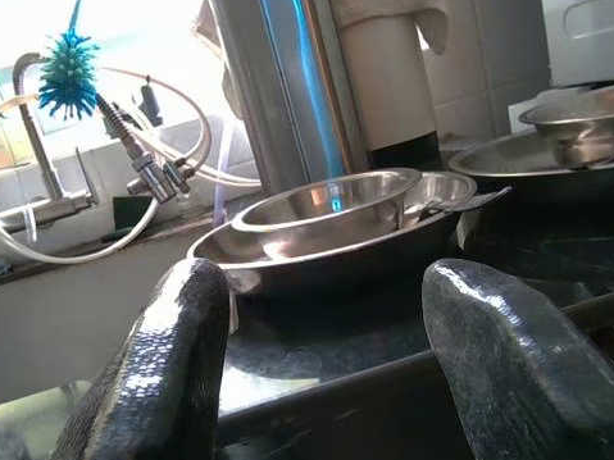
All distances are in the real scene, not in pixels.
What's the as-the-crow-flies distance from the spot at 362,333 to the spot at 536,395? 182 millimeters
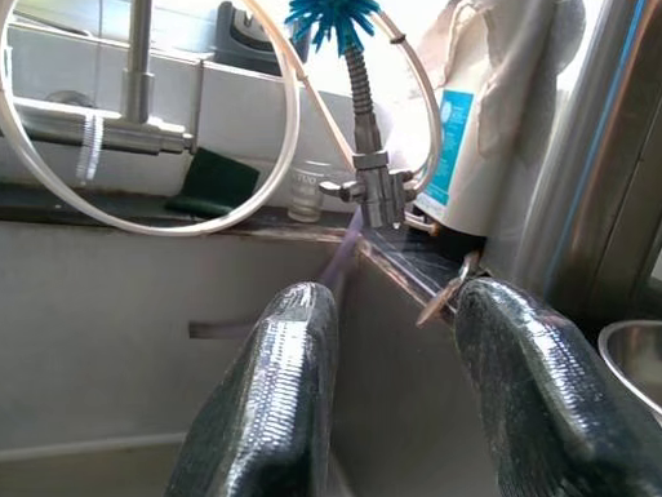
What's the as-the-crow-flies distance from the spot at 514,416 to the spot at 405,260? 389 millimeters
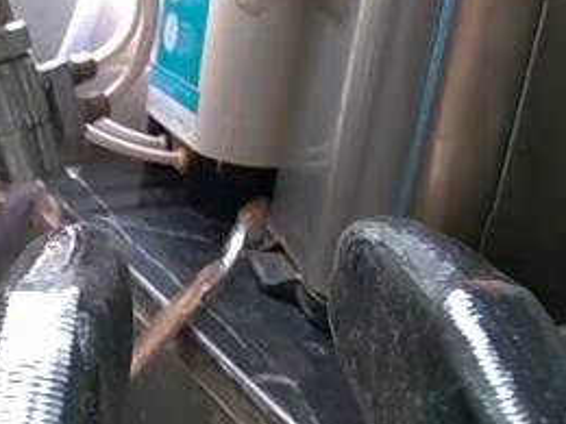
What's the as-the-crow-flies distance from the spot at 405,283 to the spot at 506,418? 21 millimeters
